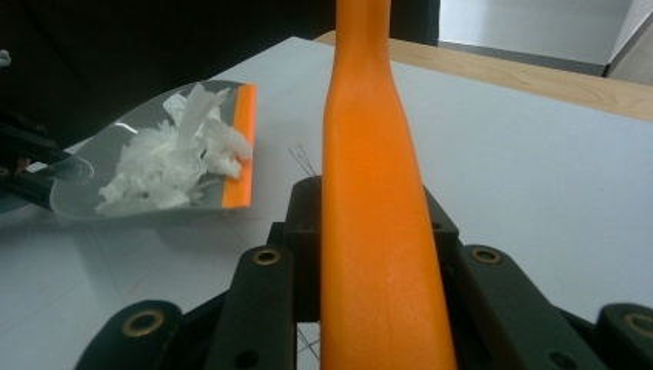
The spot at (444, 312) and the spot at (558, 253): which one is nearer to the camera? The spot at (444, 312) is the nearer one.
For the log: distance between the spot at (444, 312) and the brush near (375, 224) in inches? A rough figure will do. Approximately 1 inch.
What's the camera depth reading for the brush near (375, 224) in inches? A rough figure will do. Roughly 3 inches.
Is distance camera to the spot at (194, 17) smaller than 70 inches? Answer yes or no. Yes.
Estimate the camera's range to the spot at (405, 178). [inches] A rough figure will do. 3 inches from the camera.
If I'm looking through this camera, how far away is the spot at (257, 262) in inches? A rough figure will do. Maybe 3 inches.
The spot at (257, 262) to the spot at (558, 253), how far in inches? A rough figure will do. Just about 8 inches.
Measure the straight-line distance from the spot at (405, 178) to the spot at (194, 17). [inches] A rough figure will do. Close to 48 inches.
